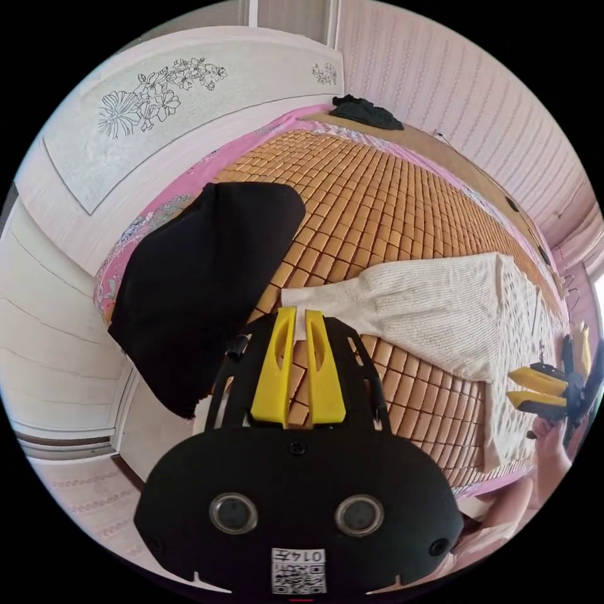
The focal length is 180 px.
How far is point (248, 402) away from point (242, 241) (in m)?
0.210

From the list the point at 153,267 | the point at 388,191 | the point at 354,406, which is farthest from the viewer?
the point at 388,191

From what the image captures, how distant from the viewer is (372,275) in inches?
9.85

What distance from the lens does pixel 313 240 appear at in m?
0.276

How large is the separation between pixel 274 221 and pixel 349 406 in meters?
0.236

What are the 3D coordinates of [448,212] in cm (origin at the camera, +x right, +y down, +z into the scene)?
(39.7, -26.1, 34.3)

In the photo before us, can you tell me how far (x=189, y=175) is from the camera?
368 millimetres

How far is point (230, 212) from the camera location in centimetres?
22.4

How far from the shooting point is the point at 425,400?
0.633ft

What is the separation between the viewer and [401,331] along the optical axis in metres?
0.225

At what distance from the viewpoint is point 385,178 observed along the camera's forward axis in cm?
37.2

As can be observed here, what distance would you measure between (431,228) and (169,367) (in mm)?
537

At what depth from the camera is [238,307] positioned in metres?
0.215

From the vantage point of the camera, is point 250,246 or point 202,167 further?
point 202,167

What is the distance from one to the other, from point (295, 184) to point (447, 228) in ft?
1.222

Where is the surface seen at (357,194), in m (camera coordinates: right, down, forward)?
(0.117, -0.248, 0.332)

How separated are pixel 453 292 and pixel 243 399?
360 millimetres

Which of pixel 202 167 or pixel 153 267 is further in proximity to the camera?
pixel 202 167

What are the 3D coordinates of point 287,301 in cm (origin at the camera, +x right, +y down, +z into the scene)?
(-2.1, -0.8, 23.4)

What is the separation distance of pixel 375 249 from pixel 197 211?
0.994ft

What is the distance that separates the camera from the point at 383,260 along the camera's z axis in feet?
0.886

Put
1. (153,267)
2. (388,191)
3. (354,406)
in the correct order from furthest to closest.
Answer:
(388,191) > (153,267) > (354,406)

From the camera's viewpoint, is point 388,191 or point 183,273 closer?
point 183,273
